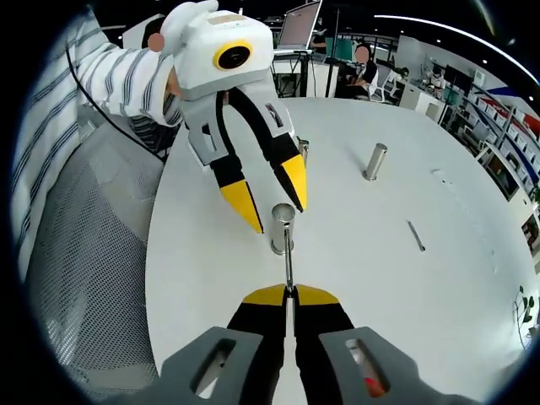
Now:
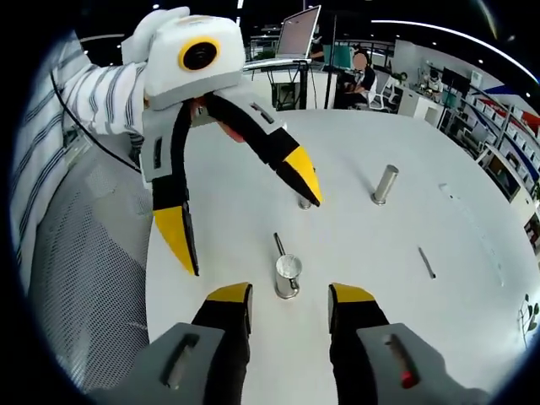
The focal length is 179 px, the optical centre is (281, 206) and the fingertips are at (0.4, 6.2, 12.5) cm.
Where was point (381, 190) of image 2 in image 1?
[372, 167]
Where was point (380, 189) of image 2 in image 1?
[371, 166]
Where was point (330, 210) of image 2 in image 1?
[323, 186]
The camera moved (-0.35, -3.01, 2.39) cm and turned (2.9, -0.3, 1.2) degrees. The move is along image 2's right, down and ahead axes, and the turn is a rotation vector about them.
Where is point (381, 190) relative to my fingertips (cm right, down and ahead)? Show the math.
Same point in image 1: (372, 167)
Lens distortion: too large to triangulate
Depth by eye ≈ 23.9 cm
Right of the camera ≈ 15.1 cm
Down from the camera ≈ -2.5 cm
Offset = (right, down, depth) − fingertips = (15.1, -2.5, 23.9) − (0.4, 6.2, 12.5) = (14.7, -8.7, 11.4) cm
Would the fingertips close on that exact spot? no
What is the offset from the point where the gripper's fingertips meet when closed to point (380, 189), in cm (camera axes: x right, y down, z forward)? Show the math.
Same point in image 1: (371, 166)
Lens distortion: too large to triangulate
Depth by eye ≈ 24.0 cm
Right of the camera ≈ 15.0 cm
Down from the camera ≈ -2.6 cm
Offset = (right, down, depth) − fingertips = (15.0, -2.6, 24.0) − (0.4, 6.2, 12.5) = (14.6, -8.8, 11.5) cm
Would the fingertips close on that exact spot? no
